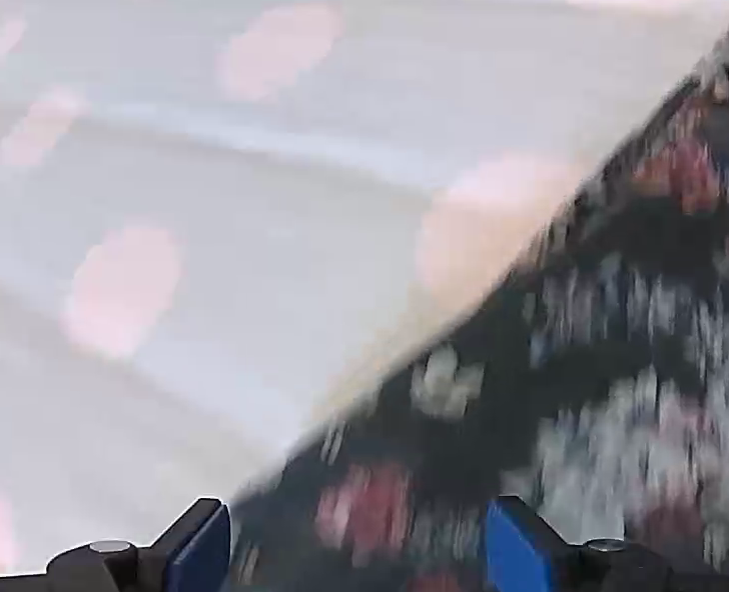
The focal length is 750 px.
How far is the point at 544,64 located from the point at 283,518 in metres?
0.210

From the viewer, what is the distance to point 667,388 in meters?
0.198

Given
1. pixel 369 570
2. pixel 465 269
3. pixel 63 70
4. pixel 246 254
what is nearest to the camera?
pixel 369 570

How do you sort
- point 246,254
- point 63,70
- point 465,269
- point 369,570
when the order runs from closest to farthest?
point 369,570 → point 465,269 → point 246,254 → point 63,70

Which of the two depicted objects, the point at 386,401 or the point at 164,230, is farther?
the point at 164,230

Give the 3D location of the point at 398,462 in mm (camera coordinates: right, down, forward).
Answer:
(10, 49, 216)

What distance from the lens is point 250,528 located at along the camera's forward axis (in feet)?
0.739

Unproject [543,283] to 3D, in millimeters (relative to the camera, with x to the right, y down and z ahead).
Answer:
(56, -4, 230)

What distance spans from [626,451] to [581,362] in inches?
1.20

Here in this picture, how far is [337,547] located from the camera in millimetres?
211

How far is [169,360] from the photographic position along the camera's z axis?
321 mm

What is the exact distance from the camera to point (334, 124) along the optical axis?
1.106 ft

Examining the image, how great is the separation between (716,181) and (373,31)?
0.646 feet

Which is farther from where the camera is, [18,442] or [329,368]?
[18,442]

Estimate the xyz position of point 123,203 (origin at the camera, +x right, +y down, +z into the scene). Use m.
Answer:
(-0.128, -0.050, 0.383)

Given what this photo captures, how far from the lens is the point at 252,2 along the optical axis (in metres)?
0.413

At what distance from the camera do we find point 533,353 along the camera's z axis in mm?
219

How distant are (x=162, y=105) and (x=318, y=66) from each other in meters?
0.103

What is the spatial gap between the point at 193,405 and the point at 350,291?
0.270 feet

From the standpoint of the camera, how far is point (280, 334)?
0.300 metres

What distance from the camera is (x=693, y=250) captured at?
0.213m

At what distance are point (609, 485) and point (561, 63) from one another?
0.599 feet

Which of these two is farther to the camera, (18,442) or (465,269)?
(18,442)
